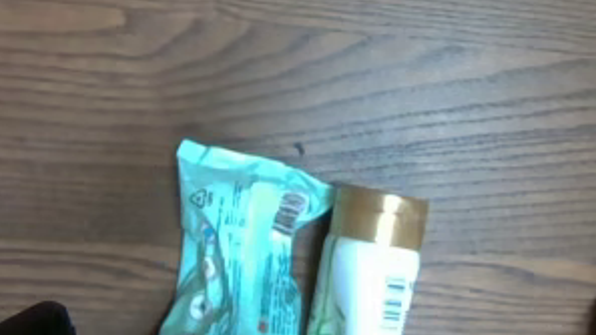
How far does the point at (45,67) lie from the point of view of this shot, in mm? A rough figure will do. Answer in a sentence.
From the viewpoint of this photo, the point at (45,67) is 357 mm away.
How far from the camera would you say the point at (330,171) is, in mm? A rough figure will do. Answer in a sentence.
As far as I can tell, the point at (330,171) is 360 mm from the camera.
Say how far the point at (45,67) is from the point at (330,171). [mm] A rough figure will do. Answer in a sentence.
The point at (330,171) lies at a distance from the point at (45,67) of about 156 mm.
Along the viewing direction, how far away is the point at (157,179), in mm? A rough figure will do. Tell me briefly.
The point at (157,179) sits 357 mm from the camera.
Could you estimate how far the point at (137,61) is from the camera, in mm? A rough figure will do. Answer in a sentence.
The point at (137,61) lies at roughly 358 mm from the camera.
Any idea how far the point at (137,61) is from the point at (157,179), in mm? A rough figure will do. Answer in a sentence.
The real-world distance between the point at (137,61) and the point at (157,179) is approximately 63 mm.
